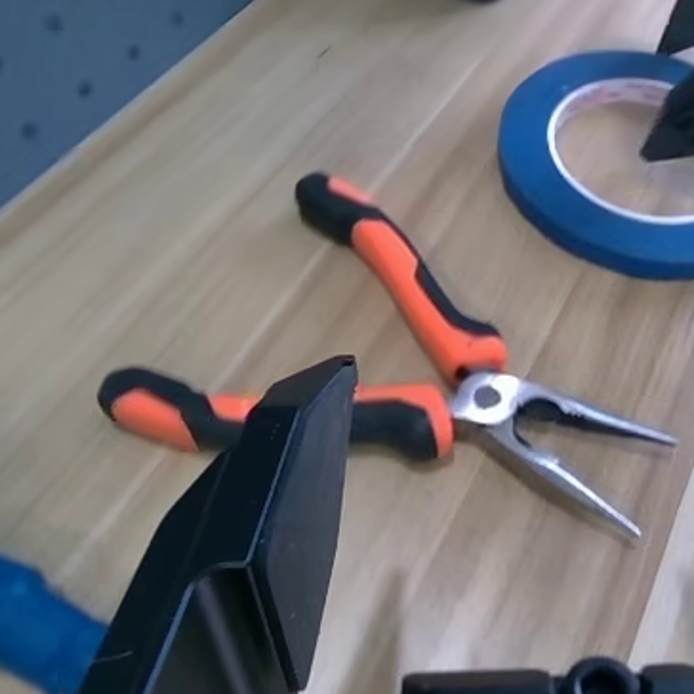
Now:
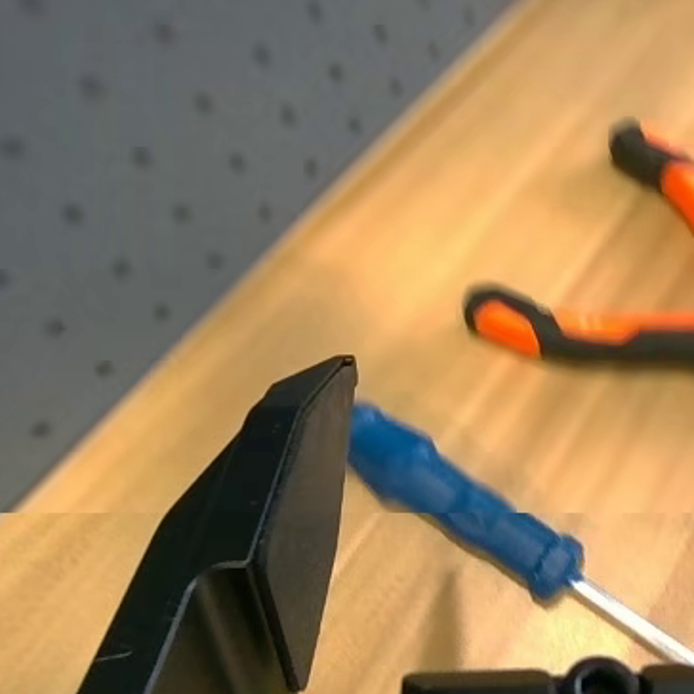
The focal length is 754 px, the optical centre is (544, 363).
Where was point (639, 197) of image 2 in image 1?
[331, 255]
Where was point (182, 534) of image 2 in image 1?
on the gripper
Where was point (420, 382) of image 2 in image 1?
[44, 492]
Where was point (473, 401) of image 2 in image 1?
[114, 510]
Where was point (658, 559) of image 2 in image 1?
[338, 679]
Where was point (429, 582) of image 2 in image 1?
out of view
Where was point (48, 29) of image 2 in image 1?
out of view
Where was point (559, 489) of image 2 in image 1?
hidden
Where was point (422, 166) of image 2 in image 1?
[66, 227]
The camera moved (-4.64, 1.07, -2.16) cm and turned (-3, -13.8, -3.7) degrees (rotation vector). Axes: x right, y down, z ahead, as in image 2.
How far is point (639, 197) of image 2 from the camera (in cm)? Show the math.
Match in image 1: (331, 255)
Lens distortion: small
Without the rotation = (331, 255) rotated by (3, 13.8, 3.7) degrees = (525, 211)
Disparity in x = 525 - 639 = -114 px
Pixels from centre = 525 - 544 = -19 px
Depth = (focal length × move right - pixels from centre × move ahead) / disparity = (754 × (-4.64) - (-19) × (-2.16)) / (-114) = (-3498.56 - 41.04) / (-114) = -3539.6 / (-114) = 31.0 cm
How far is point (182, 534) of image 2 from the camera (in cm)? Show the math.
Match in image 1: it moves with the camera, so can't triangulate
Depth ≈ 8.2 cm
